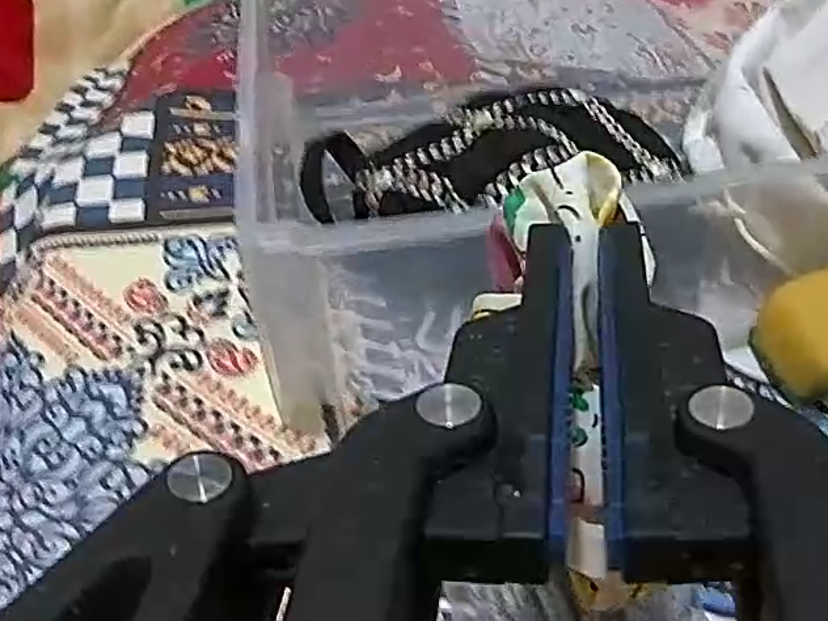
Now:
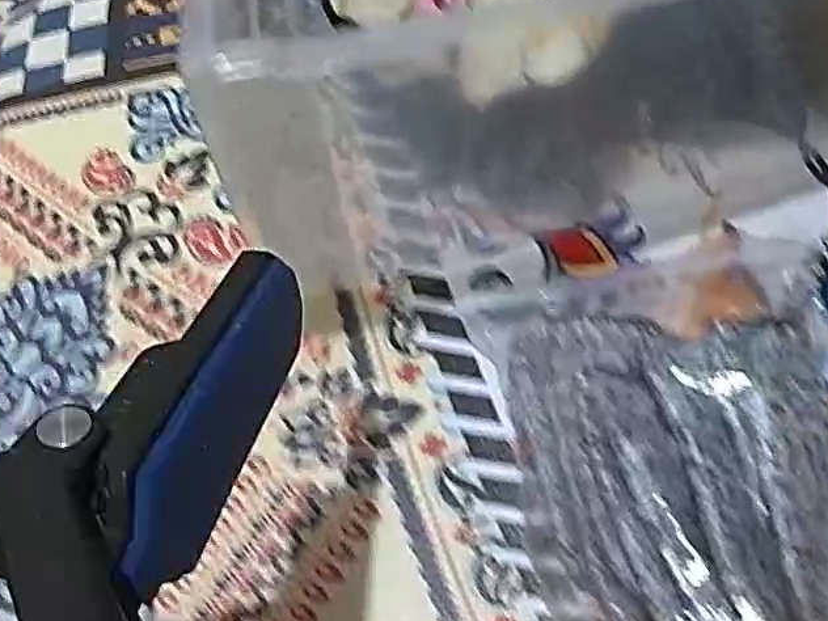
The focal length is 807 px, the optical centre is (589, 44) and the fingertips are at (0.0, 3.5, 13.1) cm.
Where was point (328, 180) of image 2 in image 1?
[320, 321]
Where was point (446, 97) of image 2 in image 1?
[417, 271]
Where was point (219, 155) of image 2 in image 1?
[240, 297]
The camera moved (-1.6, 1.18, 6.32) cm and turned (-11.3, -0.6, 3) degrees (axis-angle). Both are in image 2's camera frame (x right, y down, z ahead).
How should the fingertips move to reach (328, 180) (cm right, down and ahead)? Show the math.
Match in image 1: (320, 321)
Lens distortion: too large to triangulate
Depth by eye ≈ 14.1 cm
Right of the camera ≈ -4.8 cm
Down from the camera ≈ 2.5 cm
Offset = (right, down, depth) − fingertips = (-4.8, 2.5, 14.1) − (0.0, 3.5, 13.1) = (-4.8, -1.0, 1.0) cm
Between the fingers? maybe
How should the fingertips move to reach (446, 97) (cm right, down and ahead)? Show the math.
Match in image 1: (417, 271)
Lens distortion: too large to triangulate
Depth by eye ≈ 13.8 cm
Right of the camera = (x − centre x) × depth ÷ focal length = (446 − 589) × 13.8 ÷ 807 = -2.4 cm
Down from the camera = (y − centre y) × depth ÷ focal length = (97 − 44) × 13.8 ÷ 807 = 0.9 cm
Offset = (right, down, depth) − fingertips = (-2.4, 0.9, 13.8) − (0.0, 3.5, 13.1) = (-2.4, -2.6, 0.7) cm
Between the fingers? no
